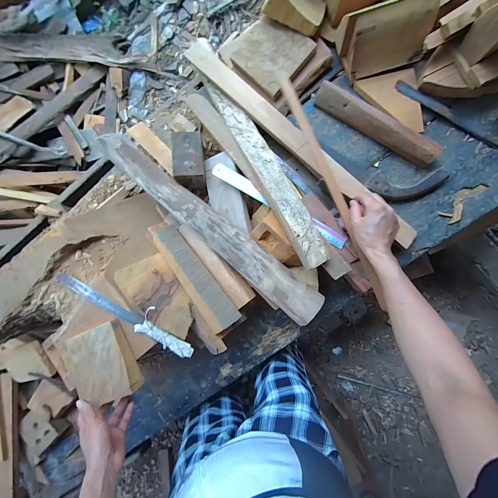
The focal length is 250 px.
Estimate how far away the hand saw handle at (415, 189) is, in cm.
54.5
